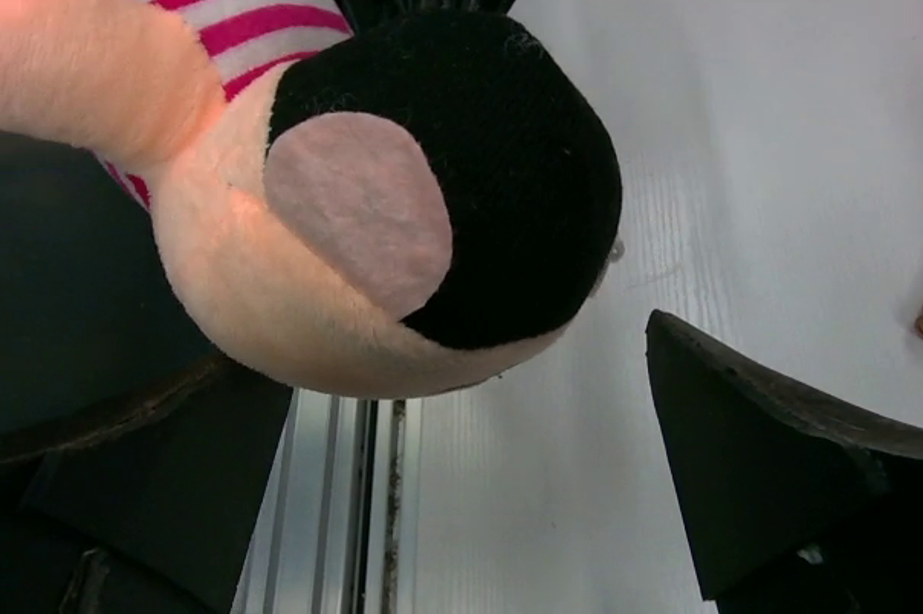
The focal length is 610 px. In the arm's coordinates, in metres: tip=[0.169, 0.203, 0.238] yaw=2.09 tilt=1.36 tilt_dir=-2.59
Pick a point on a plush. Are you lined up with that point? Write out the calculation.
Plush: pixel (382, 205)
Spot straight below the gripper: (470, 330)
Error right in the picture ≈ 0.000 m
Error up in the picture ≈ -0.004 m
Picture right, in the arm's axes = (cos(yaw), sin(yaw)) = (cos(2.09), sin(2.09)) = (-0.496, 0.868)
Picture up, in the arm's axes = (-sin(yaw), cos(yaw)) = (-0.868, -0.496)
Move = error right × picture right + error up × picture up = 0.000 × (-0.496, 0.868) + (-0.004) × (-0.868, -0.496) = (0.003, 0.002) m
New position = tip + move = (0.169, 0.203) + (0.003, 0.002) = (0.172, 0.205) m
Distance to move = √(0.003² + 0.002²) = 0.004 m
Lined up (within 0.02 m)? 0.004 < 0.02, so yes
